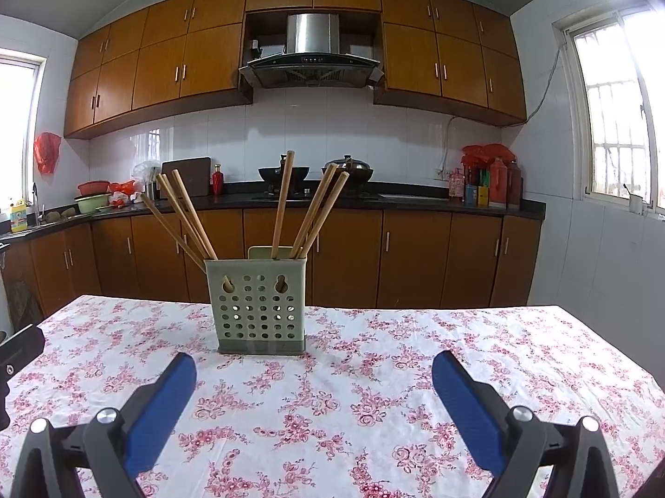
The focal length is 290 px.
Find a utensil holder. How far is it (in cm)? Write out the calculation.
Location: (258, 320)
Edge pixels: (255, 246), (255, 354)
Apparent size = 354 - 246 = 108 px
Physical size ≈ 15.0 cm
Distance = focal length · physical size / apparent size = 290 · 15.0 / 108 = 40.3 cm
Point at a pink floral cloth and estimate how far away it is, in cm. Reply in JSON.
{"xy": [327, 462], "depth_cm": 21.7}
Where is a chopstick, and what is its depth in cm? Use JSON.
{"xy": [325, 182], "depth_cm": 28.0}
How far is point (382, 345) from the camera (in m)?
0.411
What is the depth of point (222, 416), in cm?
26.6
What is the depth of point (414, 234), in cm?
147.0
